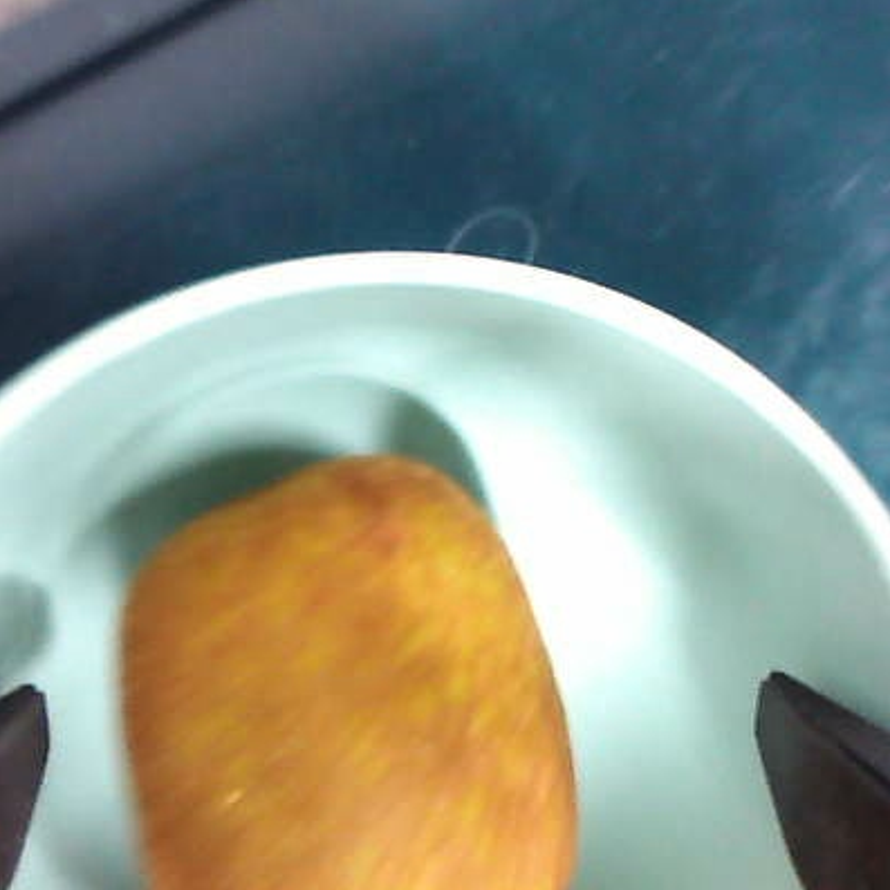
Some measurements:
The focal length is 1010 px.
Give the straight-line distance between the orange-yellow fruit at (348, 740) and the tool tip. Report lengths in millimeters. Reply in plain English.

The gap between the jaw tips and the orange-yellow fruit at (348, 740) is about 11 mm.

